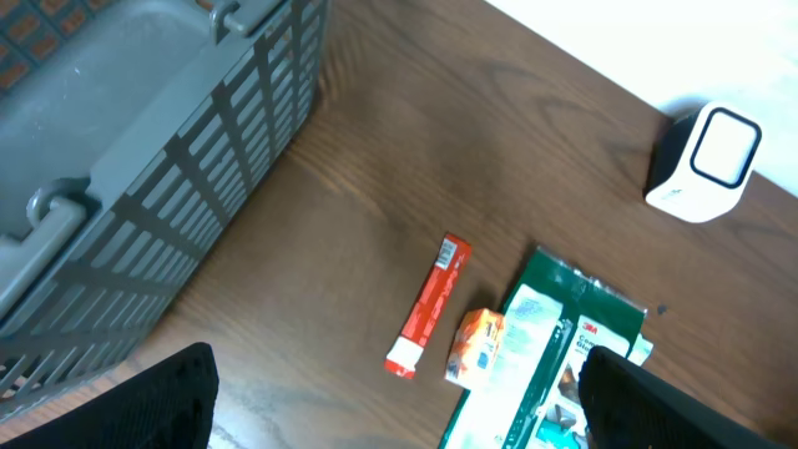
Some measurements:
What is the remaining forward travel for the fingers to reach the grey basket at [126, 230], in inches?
about 4.6in
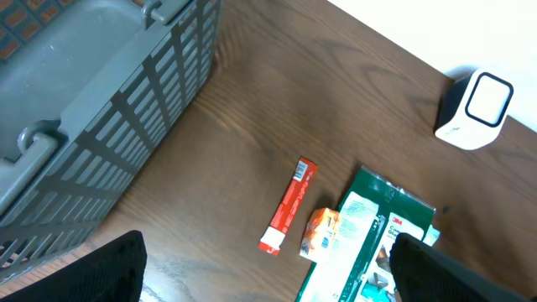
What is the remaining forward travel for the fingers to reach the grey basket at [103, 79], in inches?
about 5.0in
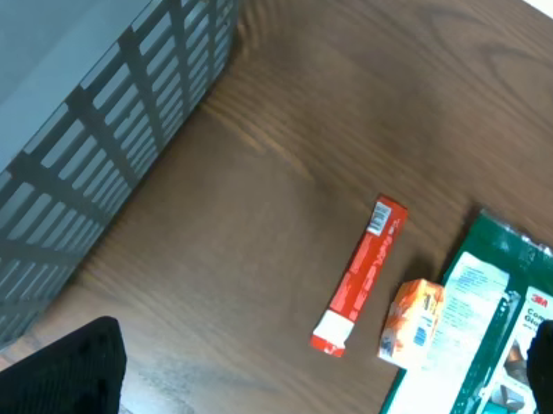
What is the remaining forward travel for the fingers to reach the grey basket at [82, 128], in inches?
about 5.7in
